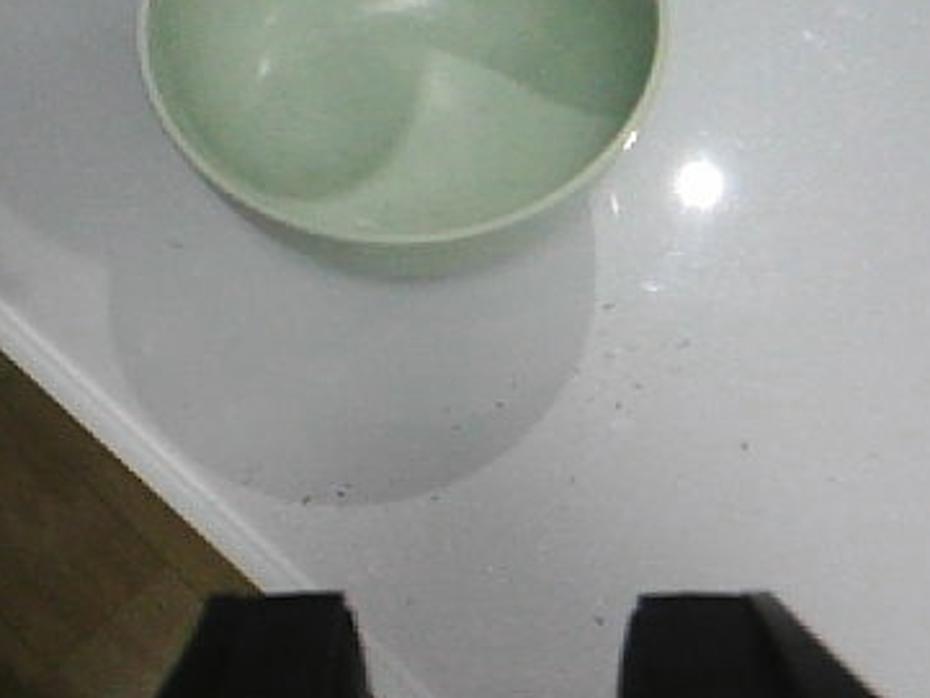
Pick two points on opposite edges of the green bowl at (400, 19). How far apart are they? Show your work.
Actual span ≈ 12.7 cm
Edges: (140, 30), (658, 30)
Apparent span = 658 - 140 = 518 px
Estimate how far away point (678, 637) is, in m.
0.104
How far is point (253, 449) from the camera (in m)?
0.337
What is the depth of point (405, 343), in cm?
34.9
